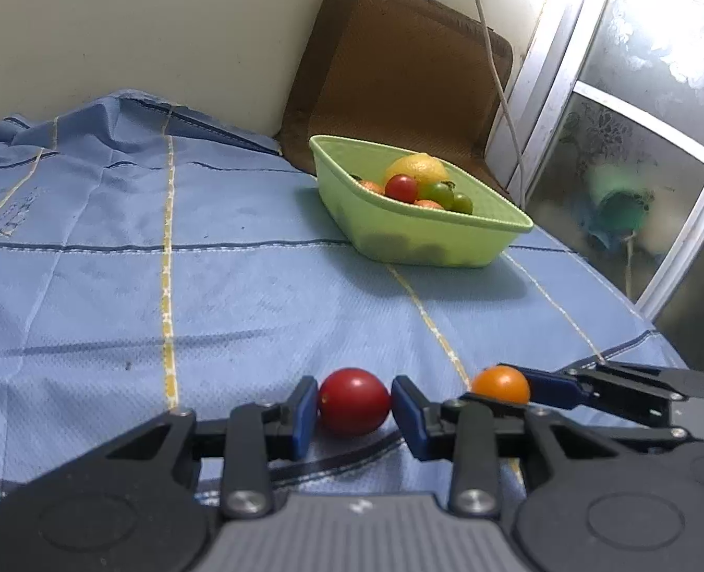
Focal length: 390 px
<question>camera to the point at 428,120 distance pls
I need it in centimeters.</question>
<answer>55.8</answer>
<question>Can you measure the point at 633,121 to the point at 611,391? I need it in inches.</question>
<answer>21.6</answer>
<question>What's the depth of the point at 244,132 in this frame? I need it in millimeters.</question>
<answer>455</answer>
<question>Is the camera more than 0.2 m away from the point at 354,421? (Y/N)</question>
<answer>N</answer>
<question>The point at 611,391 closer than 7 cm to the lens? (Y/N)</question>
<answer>N</answer>
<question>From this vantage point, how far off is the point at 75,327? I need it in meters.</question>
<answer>0.152</answer>
